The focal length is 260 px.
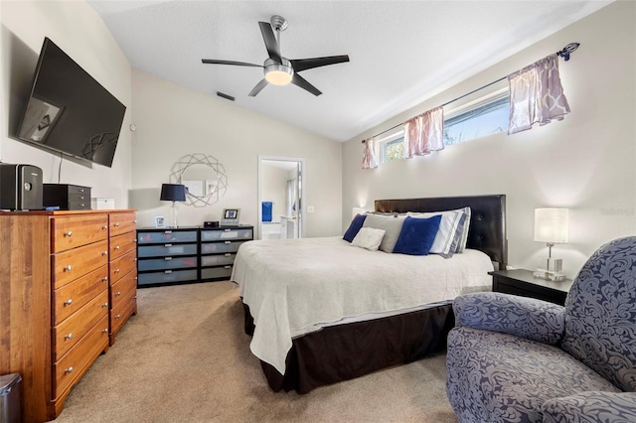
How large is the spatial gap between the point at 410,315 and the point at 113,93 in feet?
14.2

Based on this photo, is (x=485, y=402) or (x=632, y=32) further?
(x=632, y=32)

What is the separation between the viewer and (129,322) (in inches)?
103

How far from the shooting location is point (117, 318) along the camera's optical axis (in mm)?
2254

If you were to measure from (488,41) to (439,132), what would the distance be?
3.05 feet

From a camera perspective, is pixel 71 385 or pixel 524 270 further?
pixel 524 270

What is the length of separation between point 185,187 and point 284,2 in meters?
3.14

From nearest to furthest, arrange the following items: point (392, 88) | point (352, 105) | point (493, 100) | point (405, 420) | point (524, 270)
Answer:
point (405, 420) < point (524, 270) < point (493, 100) < point (392, 88) < point (352, 105)

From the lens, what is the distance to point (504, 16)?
1958 millimetres

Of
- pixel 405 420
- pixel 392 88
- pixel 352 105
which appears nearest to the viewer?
pixel 405 420

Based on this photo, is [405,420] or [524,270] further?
[524,270]

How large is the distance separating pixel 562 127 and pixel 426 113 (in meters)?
1.37

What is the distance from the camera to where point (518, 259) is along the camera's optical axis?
2.30 m

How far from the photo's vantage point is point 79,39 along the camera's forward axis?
2.54 meters

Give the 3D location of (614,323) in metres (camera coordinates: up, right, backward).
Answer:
(-0.47, 1.24, -1.08)

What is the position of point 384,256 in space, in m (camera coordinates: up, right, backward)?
(-0.39, 0.57, -2.24)

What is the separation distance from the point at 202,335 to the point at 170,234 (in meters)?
2.05

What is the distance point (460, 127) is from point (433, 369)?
7.98 ft

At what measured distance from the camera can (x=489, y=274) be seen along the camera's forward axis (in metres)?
2.15

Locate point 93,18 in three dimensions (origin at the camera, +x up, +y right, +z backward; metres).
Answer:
(2.12, -2.46, -2.85)

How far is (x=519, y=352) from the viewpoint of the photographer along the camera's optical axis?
116 cm

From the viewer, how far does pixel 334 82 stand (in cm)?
329

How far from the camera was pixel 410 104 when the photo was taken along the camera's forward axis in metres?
3.46
